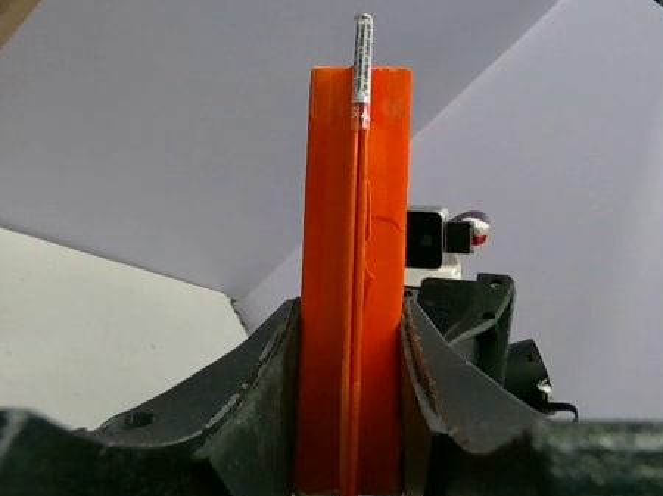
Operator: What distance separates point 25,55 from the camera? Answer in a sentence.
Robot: Judging by eye, point 25,55 is 66.0 cm from the camera.
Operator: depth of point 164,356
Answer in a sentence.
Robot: The range from the camera to point 164,356 is 85.5 cm.
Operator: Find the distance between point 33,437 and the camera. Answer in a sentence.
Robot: The depth of point 33,437 is 3.6 cm.
